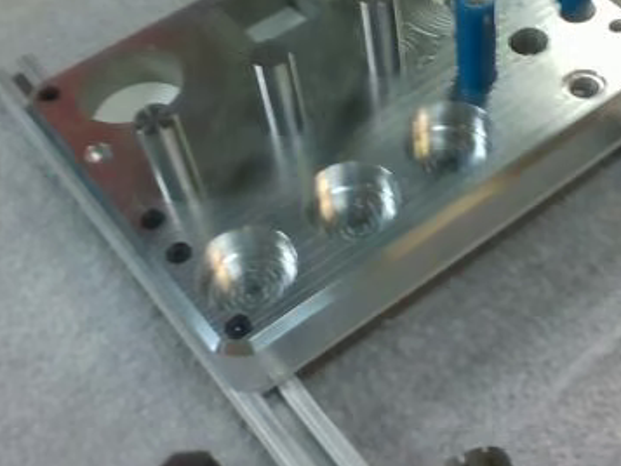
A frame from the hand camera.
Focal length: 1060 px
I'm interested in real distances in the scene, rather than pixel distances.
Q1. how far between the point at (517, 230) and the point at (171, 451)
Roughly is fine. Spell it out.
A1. eighteen centimetres

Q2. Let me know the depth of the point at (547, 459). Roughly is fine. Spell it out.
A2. forty-two centimetres

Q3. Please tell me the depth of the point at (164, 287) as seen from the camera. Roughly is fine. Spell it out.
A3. forty-three centimetres

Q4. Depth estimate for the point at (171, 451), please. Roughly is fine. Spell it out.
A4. forty-five centimetres

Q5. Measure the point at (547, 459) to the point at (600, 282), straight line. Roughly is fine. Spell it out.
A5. nine centimetres

